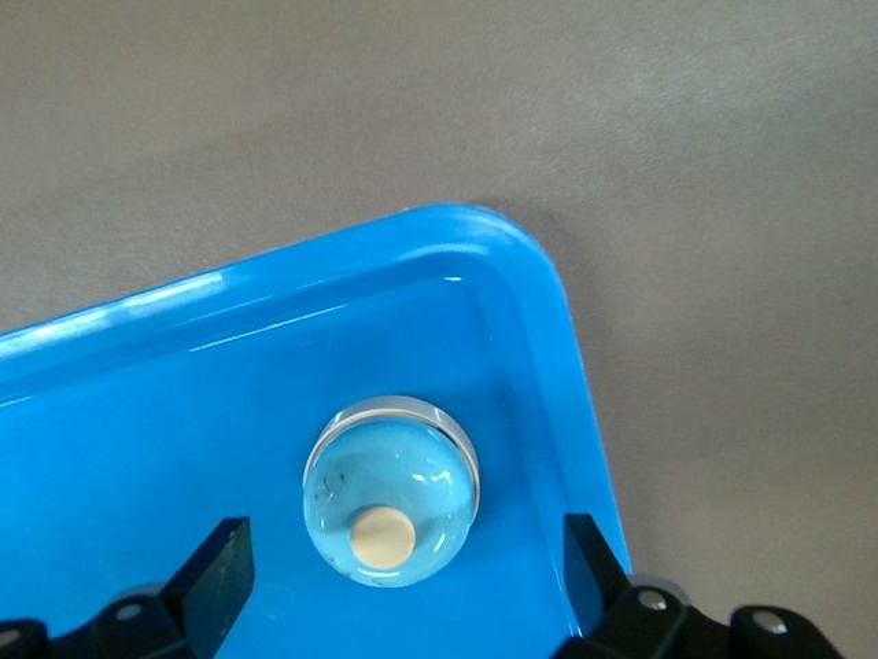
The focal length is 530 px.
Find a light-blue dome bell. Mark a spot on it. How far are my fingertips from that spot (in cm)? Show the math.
Where the fingertips would meet: pixel (407, 525), depth ≈ 16.4 cm
Light-blue dome bell: pixel (390, 492), depth ≈ 16.4 cm
Forward = object depth - fingertip depth = 16.4 - 16.4 = 0.0 cm
Right of the fingertips ≈ -0.5 cm
Down from the fingertips ≈ -1.0 cm
Distance = sqrt(forward^2 + right^2 + down^2) = sqrt(0.0^2 + (-0.5)^2 + (-1.0)^2) = 1.1 cm
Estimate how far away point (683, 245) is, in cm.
18.7
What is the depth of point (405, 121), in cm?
18.0
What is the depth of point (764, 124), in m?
0.178
